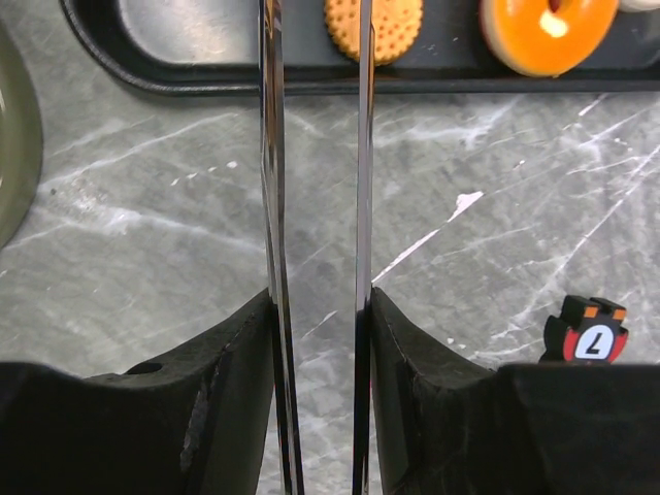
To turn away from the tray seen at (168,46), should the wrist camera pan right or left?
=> right
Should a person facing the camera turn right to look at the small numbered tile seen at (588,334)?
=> no
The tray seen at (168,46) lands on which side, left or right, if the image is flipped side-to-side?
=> right
